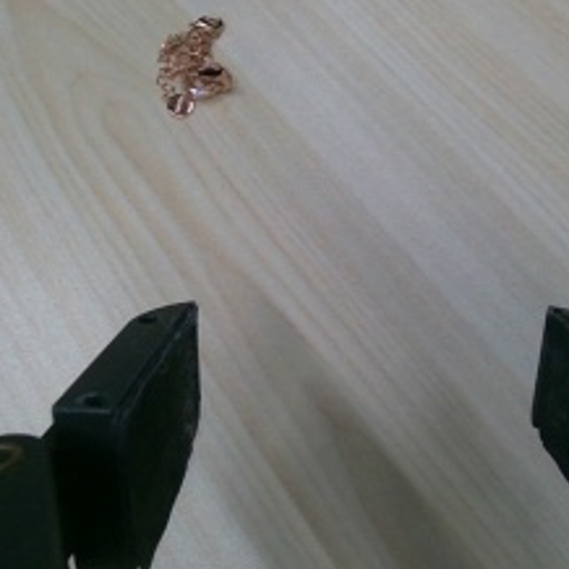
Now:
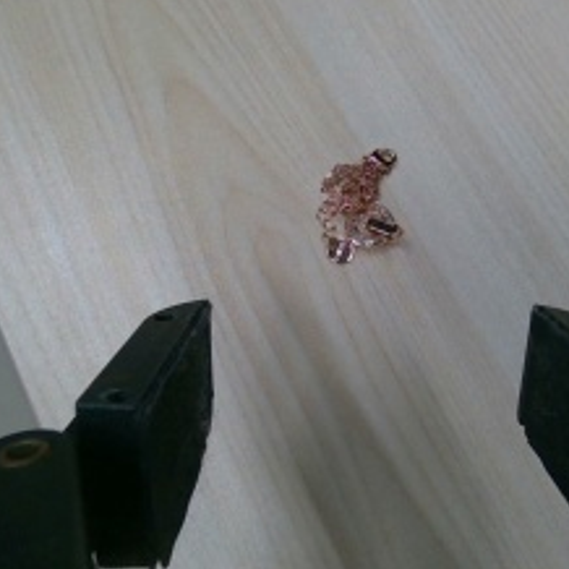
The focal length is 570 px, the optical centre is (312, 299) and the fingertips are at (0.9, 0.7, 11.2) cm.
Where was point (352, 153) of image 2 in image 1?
[181, 24]
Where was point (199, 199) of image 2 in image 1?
[48, 87]
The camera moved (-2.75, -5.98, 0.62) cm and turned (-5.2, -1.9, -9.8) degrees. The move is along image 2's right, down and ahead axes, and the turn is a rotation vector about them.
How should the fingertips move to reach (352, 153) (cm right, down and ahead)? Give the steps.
Match in image 1: (181, 24)
Lens distortion: small
With the camera's turn undone = (181, 24) rotated by (5.2, 1.9, 9.8) degrees = (250, -59)
Disparity in y = -59 - 153 = -212 px
Pixels from centre = -59 - 299 = -358 px
Depth = (focal length * move down - pixels from centre * move ahead) / disparity = (570 * (-5.98) - (-358) * 0.62) / (-212) = (-3408.6 - (-221.96)) / (-212) = -3186.64 / (-212) = 15.0 cm
Right of the camera = (x - centre x) * depth / focal length = (352 - 312) * 15.0 / 570 = 1.1 cm
Down from the camera = (y - centre y) * depth / focal length = (153 - 299) * 15.0 / 570 = -3.8 cm
Offset = (right, down, depth) - fingertips = (1.1, -3.8, 15.0) - (0.9, 0.7, 11.2) = (0.2, -4.5, 3.8) cm
Would the fingertips close on that exact spot? no
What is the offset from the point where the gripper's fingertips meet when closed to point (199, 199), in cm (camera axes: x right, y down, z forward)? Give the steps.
Match in image 1: (48, 87)
Lens distortion: small
With the camera's turn undone = (48, 87) rotated by (5.2, 1.9, 9.8) degrees = (105, -13)
Disparity in y = -13 - 199 = -212 px
Pixels from centre = -13 - 299 = -312 px
Depth = (focal length * move down - pixels from centre * move ahead) / disparity = (570 * (-5.98) - (-312) * 0.62) / (-212) = (-3408.6 - (-193.44)) / (-212) = -3215.16 / (-212) = 15.2 cm
Right of the camera = (x - centre x) * depth / focal length = (199 - 312) * 15.2 / 570 = -3.0 cm
Down from the camera = (y - centre y) * depth / focal length = (199 - 299) * 15.2 / 570 = -2.7 cm
Offset = (right, down, depth) - fingertips = (-3.0, -2.7, 15.2) - (0.9, 0.7, 11.2) = (-3.9, -3.4, 4.0) cm
Would the fingertips close on that exact spot? no
